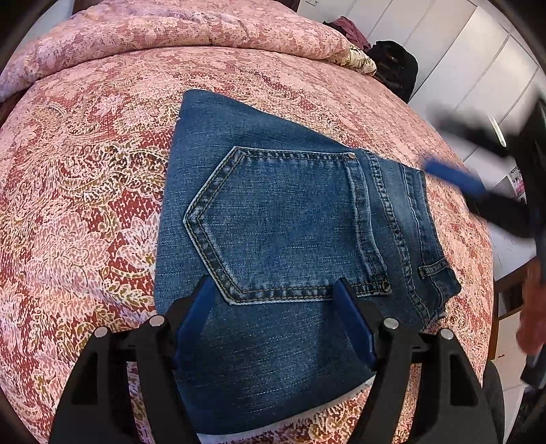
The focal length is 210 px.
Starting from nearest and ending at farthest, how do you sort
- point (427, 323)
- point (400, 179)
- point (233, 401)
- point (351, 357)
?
point (233, 401)
point (351, 357)
point (427, 323)
point (400, 179)

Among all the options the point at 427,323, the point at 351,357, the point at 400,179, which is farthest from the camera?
the point at 400,179

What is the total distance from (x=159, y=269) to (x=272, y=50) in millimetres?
729

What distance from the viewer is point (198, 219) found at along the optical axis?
112 millimetres

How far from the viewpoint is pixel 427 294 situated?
0.480ft

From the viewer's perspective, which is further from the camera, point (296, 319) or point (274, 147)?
point (274, 147)

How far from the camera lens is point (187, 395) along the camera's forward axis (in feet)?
0.235

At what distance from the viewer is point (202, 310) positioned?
8.5 cm

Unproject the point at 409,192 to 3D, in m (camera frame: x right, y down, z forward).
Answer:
(0.157, -0.042, 0.201)

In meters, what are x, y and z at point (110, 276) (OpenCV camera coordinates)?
(-0.102, 0.030, 0.100)

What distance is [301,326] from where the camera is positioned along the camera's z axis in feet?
0.344

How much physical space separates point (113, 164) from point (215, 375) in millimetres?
176

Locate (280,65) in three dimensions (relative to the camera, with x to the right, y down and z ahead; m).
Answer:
(0.020, -0.415, 0.413)

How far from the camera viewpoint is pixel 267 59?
0.414 metres

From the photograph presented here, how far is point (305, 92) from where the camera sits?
0.341 meters

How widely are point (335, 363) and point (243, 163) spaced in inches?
5.33

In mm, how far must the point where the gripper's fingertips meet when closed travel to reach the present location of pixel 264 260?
22

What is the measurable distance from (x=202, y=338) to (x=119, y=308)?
0.188ft

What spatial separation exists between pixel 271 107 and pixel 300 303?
26.4 centimetres

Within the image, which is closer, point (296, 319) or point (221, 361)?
point (221, 361)

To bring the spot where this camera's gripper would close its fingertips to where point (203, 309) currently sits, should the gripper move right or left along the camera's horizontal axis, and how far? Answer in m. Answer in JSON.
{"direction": "left", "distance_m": 0.031}

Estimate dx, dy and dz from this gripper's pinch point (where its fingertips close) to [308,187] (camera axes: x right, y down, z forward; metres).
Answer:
(0.026, -0.064, 0.015)

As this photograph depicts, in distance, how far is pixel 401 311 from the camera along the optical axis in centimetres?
12.7

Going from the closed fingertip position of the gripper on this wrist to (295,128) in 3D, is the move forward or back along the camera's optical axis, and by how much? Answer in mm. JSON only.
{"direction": "forward", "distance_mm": 38}

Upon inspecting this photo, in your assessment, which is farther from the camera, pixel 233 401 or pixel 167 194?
pixel 167 194

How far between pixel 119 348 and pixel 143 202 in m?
0.109

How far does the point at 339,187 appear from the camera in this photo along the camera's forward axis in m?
0.154
